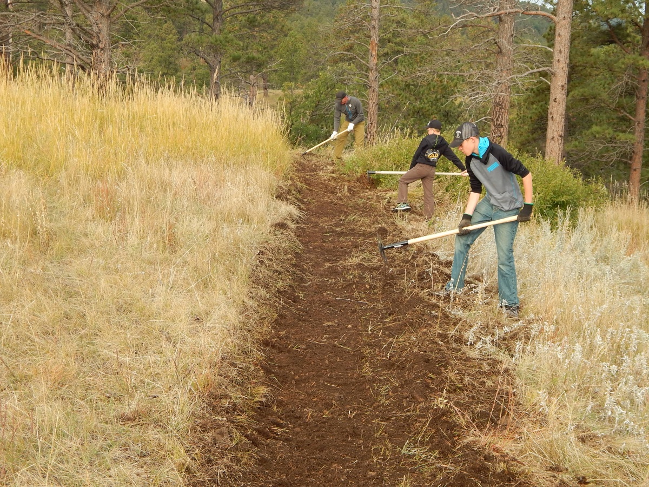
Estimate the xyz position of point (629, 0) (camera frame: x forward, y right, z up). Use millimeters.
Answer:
(15969, 9102, 7261)

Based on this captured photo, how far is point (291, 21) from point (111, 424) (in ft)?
172

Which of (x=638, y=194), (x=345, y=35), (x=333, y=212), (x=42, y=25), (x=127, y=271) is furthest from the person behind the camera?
(x=345, y=35)

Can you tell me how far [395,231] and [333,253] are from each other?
4.10 ft

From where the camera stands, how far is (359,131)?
43.0ft

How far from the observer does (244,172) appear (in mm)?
8234

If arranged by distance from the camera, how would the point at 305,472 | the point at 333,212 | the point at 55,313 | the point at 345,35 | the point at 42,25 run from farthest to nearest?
1. the point at 345,35
2. the point at 42,25
3. the point at 333,212
4. the point at 55,313
5. the point at 305,472

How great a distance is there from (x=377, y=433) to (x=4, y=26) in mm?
10498

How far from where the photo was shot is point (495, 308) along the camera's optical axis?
5188 millimetres

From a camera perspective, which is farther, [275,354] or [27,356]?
[275,354]

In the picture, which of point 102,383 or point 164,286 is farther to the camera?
point 164,286

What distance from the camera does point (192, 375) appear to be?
352 centimetres

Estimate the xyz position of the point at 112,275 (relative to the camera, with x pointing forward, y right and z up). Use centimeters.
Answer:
(459, -182, -28)

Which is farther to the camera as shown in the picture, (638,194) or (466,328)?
(638,194)

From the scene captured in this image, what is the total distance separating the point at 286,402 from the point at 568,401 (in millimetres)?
1927

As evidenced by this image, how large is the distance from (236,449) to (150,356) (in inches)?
36.8

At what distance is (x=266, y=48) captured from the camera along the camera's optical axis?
2514 centimetres

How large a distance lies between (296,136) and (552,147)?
23.9 ft

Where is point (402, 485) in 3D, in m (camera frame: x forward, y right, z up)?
(3.04, 0.45, -1.38)

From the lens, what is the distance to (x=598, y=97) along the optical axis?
715 inches

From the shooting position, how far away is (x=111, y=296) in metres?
4.26

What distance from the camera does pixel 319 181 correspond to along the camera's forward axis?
11281 millimetres

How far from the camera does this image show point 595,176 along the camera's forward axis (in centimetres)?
2031
